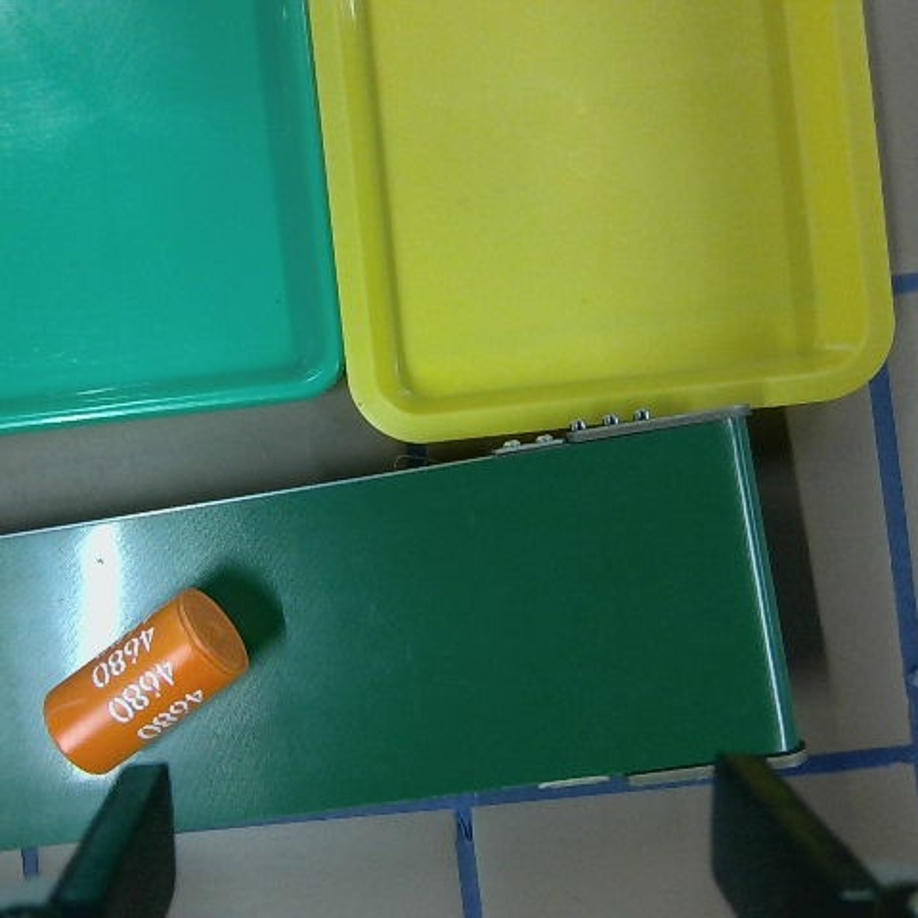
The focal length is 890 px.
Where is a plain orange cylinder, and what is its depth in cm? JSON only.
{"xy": [169, 664], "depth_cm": 39.2}
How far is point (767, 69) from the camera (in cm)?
45.3
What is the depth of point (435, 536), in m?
0.407
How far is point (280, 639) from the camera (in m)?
0.416
